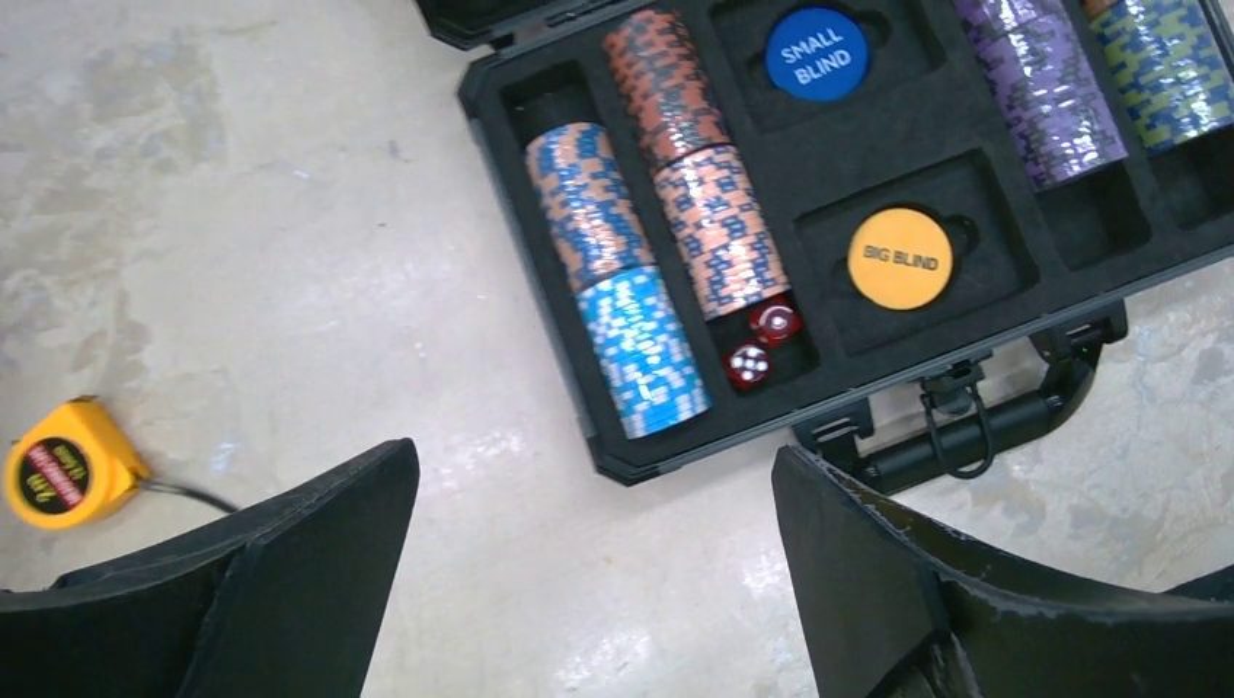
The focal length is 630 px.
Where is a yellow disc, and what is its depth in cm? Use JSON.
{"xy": [901, 258], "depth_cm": 29.4}
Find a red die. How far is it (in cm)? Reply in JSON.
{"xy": [773, 320], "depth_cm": 28.3}
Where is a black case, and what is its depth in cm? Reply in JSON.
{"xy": [1064, 247], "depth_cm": 29.6}
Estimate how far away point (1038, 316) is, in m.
0.27
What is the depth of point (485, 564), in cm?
33.1
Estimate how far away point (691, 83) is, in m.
0.27
